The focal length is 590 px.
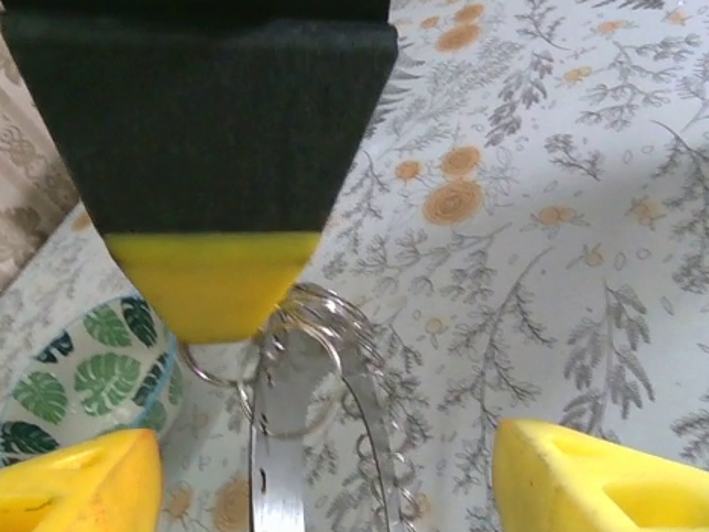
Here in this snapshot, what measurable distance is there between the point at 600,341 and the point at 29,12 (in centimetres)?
26.8

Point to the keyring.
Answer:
(280, 481)

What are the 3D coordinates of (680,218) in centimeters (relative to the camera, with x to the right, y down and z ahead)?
(16.5, -2.5, 30.9)

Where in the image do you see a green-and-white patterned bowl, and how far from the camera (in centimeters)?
[84, 380], 37.9 centimeters

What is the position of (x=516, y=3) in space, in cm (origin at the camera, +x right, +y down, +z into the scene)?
(14.5, -23.4, 52.5)

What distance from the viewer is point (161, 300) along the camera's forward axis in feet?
0.34

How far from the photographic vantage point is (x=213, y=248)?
0.10 m

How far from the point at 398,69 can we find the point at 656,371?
1.191 feet

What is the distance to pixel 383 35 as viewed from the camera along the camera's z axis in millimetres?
90

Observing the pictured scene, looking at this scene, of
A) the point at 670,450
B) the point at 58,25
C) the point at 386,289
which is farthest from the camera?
the point at 386,289

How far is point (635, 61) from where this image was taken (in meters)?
0.41

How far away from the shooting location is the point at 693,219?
30.5 centimetres

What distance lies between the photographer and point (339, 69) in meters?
0.09

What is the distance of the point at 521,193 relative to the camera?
14.47 inches

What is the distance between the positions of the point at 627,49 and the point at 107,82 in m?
0.42

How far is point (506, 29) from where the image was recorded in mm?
503

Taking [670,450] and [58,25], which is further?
[670,450]

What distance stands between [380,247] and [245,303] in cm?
28.2

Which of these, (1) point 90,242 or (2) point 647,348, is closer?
(2) point 647,348
